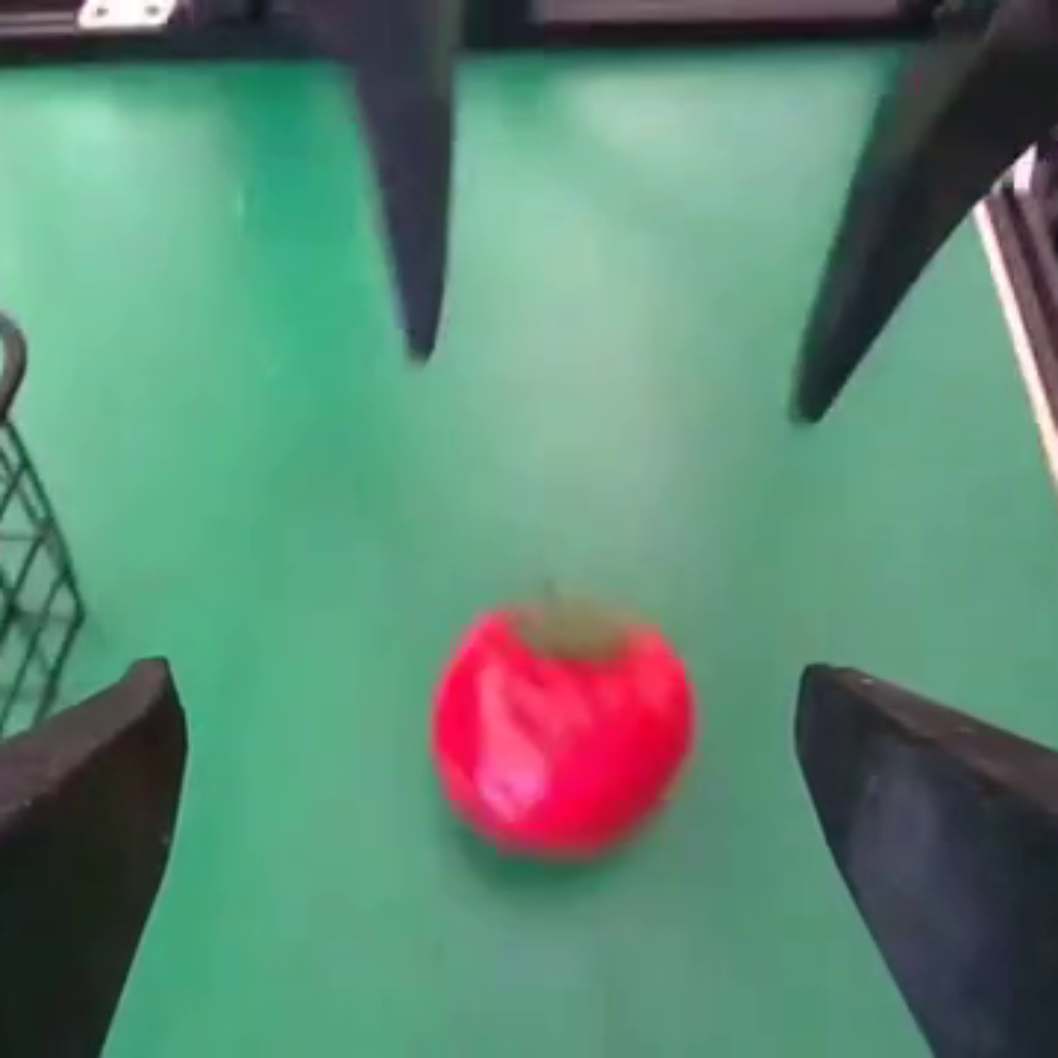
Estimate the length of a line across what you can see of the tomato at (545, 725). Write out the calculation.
Actual span ≈ 6.4 cm
Endpoints: (436, 689), (681, 771)
Span in pixels = √((681 - 436)² + (771 - 689)²) = 258 px
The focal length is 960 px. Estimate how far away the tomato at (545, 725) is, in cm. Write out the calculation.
Distance from the camera = focal length · actual span / span in pixels = 960 · 6.4 / 258 = 23.8 cm
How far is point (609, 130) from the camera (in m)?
0.449
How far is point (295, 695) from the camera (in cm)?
30.0
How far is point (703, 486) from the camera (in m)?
0.330
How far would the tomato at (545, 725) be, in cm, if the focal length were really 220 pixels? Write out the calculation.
Distance from the camera = focal length · actual span / span in pixels = 220 · 6.4 / 258 = 5.5 cm
